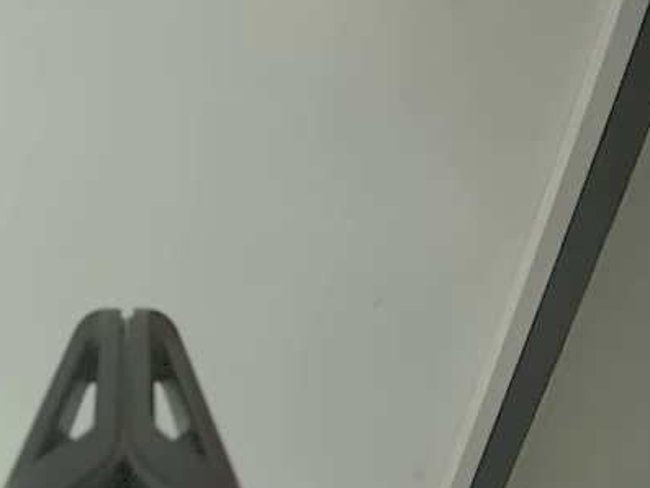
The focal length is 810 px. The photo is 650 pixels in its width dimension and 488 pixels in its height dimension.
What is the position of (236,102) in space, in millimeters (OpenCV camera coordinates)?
(-73, -113, 637)

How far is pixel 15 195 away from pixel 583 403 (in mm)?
557

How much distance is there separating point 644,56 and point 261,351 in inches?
15.49

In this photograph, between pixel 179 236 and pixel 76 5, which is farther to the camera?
pixel 179 236

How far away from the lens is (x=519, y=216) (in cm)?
74.8

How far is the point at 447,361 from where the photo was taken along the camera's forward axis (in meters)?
0.794

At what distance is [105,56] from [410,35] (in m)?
0.237

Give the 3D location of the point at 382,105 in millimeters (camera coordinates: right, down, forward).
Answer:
(40, -111, 671)

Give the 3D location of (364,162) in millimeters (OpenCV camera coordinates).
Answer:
(27, -67, 687)

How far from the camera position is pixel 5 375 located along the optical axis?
2.229 feet

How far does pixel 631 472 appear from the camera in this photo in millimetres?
745

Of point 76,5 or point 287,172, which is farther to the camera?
point 287,172

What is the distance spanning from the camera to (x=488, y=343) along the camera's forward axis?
31.42 inches

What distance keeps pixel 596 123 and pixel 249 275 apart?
309mm

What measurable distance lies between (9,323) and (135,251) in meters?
0.132

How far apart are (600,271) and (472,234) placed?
0.447ft

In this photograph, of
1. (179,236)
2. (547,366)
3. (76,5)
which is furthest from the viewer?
(547,366)

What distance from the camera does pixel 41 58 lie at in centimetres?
58.0

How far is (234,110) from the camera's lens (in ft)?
2.095

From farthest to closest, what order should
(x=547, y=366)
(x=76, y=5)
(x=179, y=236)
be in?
1. (x=547, y=366)
2. (x=179, y=236)
3. (x=76, y=5)

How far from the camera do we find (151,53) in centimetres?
60.2

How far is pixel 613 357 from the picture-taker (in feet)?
2.560
